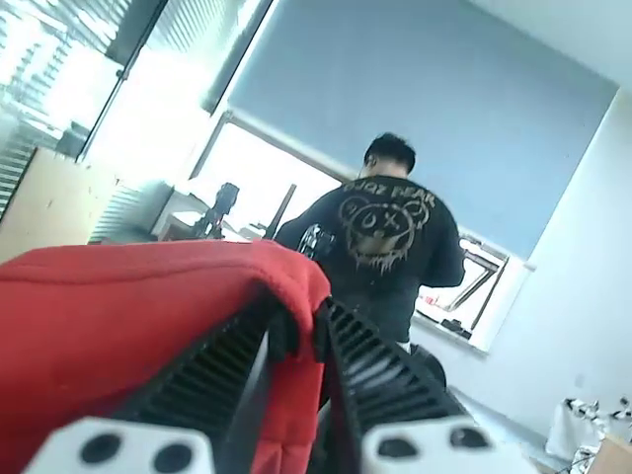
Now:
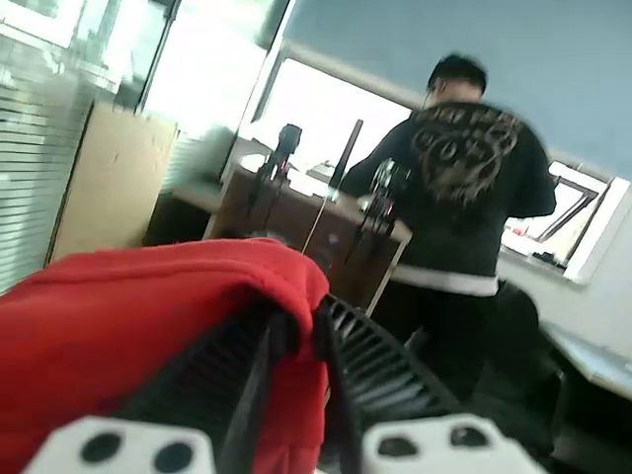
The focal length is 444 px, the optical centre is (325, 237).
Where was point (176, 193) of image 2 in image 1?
[105, 240]
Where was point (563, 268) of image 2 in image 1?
[469, 334]
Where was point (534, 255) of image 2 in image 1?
[444, 321]
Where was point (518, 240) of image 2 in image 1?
[430, 307]
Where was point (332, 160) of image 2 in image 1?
[263, 222]
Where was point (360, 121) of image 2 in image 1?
[294, 186]
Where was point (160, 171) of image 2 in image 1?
[93, 219]
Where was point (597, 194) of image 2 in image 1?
[497, 268]
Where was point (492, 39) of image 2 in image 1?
[412, 129]
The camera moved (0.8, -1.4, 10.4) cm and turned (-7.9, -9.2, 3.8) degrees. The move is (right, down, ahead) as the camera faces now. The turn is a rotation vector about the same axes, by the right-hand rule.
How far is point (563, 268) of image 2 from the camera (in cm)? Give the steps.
In image 1: (469, 334)
Lens distortion: small
Corrected for the turn = (469, 334) rotated by (7.9, 9.2, -3.8) degrees = (554, 263)
Shift in x = 554 - 563 = -9 px, too small to triangulate
Depth by eye ~ 230.3 cm
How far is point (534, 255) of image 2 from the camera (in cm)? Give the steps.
In image 1: (444, 321)
Lens distortion: small
Corrected for the turn = (444, 321) rotated by (7.9, 9.2, -3.8) degrees = (526, 251)
Shift in x = 526 - 534 = -8 px, too small to triangulate
Depth by eye ~ 231.8 cm
